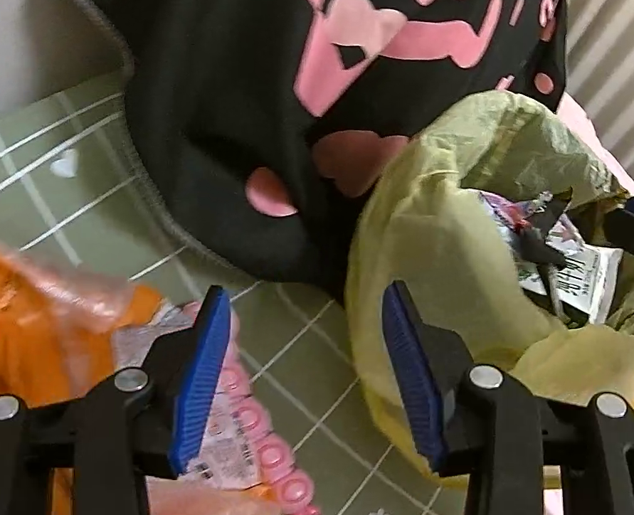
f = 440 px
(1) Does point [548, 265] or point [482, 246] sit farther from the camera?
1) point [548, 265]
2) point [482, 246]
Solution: 1
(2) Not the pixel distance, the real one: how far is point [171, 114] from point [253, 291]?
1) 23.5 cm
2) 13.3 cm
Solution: 2
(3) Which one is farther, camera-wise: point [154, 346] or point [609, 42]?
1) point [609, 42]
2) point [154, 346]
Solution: 1
